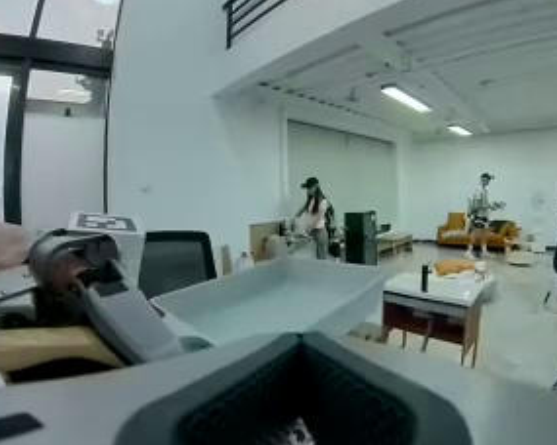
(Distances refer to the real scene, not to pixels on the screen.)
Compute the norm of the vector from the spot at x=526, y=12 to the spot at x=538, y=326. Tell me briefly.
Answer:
About 2.88 m apart.
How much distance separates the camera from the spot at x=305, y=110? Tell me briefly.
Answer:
I'd estimate 4.29 m.
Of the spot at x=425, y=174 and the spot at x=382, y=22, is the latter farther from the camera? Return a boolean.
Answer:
false
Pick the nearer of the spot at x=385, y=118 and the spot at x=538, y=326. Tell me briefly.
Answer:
Looks like the spot at x=538, y=326.
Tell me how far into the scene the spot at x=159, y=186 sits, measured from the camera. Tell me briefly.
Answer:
3.13 m.
